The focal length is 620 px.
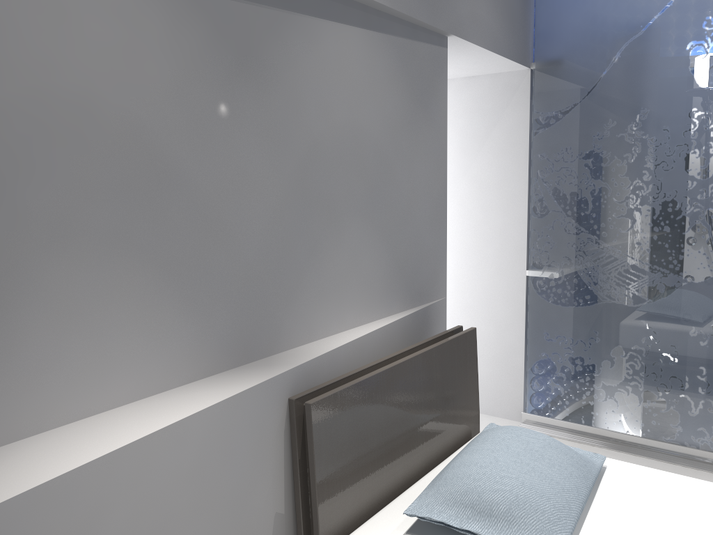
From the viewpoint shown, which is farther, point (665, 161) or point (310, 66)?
point (665, 161)

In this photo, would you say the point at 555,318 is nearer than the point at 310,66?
No

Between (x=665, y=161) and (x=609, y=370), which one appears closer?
(x=665, y=161)

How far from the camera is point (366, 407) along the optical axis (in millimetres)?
1855

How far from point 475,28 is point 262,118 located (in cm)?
141

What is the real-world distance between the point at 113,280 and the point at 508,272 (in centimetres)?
259

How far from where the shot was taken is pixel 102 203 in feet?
4.45

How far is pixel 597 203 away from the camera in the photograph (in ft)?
10.5

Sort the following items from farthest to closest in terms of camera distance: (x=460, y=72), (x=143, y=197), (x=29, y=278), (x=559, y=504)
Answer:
(x=460, y=72) → (x=559, y=504) → (x=143, y=197) → (x=29, y=278)

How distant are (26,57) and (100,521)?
91 cm

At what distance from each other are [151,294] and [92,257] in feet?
0.58

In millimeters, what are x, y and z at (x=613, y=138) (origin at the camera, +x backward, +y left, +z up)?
(-3115, -1298, 648)

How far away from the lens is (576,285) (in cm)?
331

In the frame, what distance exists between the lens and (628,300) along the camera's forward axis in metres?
3.17

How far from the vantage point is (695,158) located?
115 inches

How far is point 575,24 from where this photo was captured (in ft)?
10.4

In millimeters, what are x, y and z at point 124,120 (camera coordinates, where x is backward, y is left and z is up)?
(-1387, 520, 331)

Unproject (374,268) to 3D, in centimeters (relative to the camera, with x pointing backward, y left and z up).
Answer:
(-224, -6, 0)

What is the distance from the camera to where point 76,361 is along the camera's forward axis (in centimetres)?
133

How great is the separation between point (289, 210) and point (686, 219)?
2108 millimetres

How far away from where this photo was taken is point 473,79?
3.54 m

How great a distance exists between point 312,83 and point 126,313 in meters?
0.91

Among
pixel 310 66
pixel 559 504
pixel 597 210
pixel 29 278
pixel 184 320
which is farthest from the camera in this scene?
pixel 597 210
